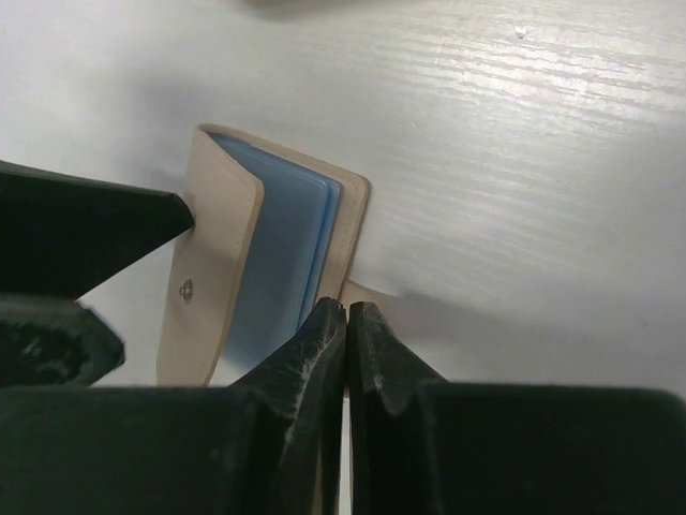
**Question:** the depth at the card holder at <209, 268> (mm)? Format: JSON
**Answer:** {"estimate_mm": 175}

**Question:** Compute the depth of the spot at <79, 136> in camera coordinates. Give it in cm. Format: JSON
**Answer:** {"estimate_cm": 26}

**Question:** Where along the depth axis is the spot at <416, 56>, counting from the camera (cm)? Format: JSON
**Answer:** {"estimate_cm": 15}

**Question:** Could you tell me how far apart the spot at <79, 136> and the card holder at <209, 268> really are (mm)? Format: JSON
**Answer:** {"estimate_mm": 152}

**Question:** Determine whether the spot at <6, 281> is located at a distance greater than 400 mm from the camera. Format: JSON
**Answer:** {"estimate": false}

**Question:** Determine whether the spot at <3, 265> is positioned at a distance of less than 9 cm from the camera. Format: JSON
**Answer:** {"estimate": false}

